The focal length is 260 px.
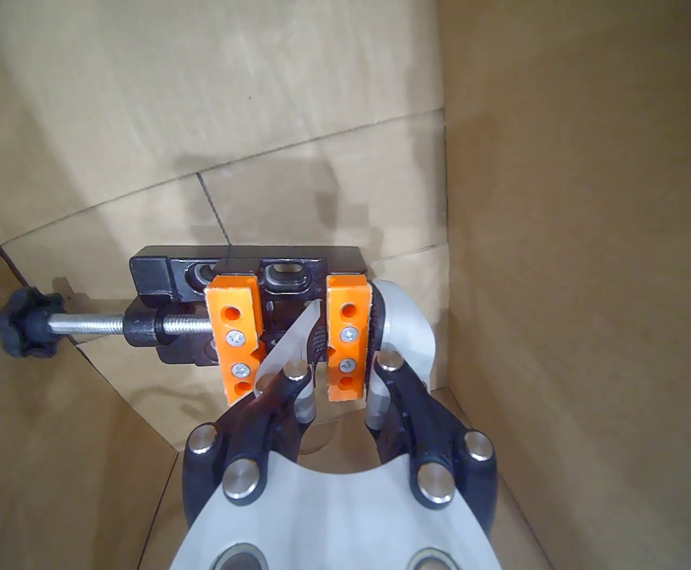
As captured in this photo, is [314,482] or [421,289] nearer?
[314,482]

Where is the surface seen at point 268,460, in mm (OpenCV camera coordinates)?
(-18, 44, 64)

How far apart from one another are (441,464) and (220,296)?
8.2 cm

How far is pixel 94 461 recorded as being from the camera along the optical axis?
0.436 ft

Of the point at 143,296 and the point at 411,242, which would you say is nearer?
the point at 143,296

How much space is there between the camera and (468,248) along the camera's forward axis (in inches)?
5.10

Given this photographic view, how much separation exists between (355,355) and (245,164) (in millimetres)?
97

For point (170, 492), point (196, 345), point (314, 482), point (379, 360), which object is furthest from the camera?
point (170, 492)

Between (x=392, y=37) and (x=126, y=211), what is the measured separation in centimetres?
13.9

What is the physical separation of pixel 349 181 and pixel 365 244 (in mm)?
35

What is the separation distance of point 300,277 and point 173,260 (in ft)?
0.171

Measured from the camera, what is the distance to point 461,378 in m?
0.174

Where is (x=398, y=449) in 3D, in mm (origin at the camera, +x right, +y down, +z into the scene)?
(16, 47, 73)

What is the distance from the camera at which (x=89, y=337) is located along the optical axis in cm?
14.1

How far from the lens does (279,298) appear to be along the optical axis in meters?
0.113

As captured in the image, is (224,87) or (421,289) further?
(421,289)

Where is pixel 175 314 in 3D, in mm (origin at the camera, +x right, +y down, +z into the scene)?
(-72, 14, 111)

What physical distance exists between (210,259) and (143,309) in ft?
0.126

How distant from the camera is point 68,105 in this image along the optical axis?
0.092 meters

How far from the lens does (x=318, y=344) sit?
4.32 inches

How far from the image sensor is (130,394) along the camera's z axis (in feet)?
0.537

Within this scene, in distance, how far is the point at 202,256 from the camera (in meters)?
0.109

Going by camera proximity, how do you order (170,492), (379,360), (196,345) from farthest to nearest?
1. (170,492)
2. (196,345)
3. (379,360)
